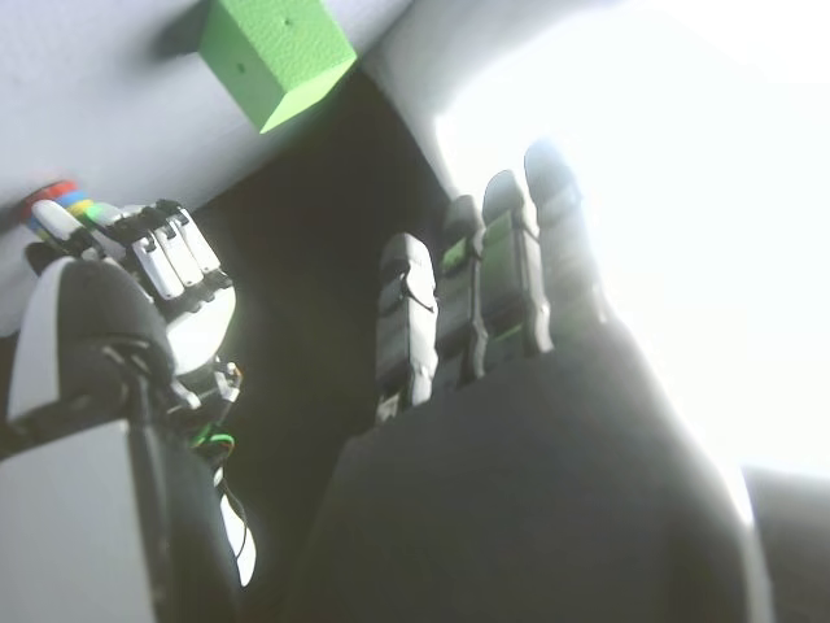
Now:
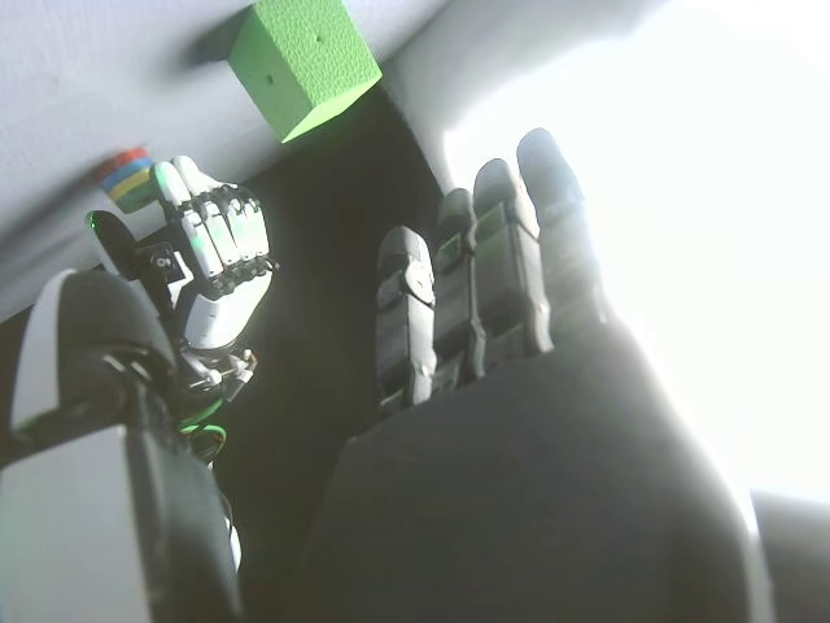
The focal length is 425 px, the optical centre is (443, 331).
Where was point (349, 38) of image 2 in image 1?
[319, 20]
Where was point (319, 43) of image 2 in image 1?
[288, 26]
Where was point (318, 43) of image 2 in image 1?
[286, 26]
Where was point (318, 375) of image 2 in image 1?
[323, 371]
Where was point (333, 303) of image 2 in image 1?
[335, 298]
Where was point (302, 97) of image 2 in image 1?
[274, 84]
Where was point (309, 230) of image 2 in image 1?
[306, 226]
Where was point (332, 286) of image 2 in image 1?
[332, 281]
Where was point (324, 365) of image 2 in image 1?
[329, 361]
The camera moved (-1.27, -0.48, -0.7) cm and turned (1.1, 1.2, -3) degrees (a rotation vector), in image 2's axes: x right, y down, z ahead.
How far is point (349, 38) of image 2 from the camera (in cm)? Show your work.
Match in image 1: (319, 20)
Lens distortion: small
With the camera's turn undone = (319, 20) rotated by (-1.1, -1.2, 3) degrees = (327, 24)
Parallax in x = 327 - 349 = -22 px
Pixels from centre = 327 - 443 = -116 px
Depth = (focal length · move right - pixels from centre · move ahead) / parallax = (425 · (-1.27) - (-116) · (-0.7)) / (-22) = (-539.75 - 81.2) / (-22) = -620.95 / (-22) = 28.2 cm
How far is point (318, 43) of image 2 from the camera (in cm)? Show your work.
Match in image 1: (286, 26)
Lens distortion: small
With the camera's turn undone = (286, 26) rotated by (-1.1, -1.2, 3) degrees = (294, 28)
Parallax in x = 294 - 318 = -24 px
Pixels from centre = 294 - 443 = -149 px
Depth = (focal length · move right - pixels from centre · move ahead) / parallax = (425 · (-1.27) - (-149) · (-0.7)) / (-24) = (-539.75 - 104.3) / (-24) = -644.05 / (-24) = 26.8 cm
